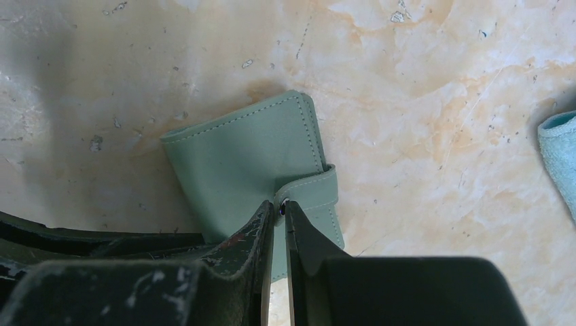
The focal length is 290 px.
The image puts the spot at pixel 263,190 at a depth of six inches.
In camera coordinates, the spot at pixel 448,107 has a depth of seven inches.
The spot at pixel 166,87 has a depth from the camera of six inches.
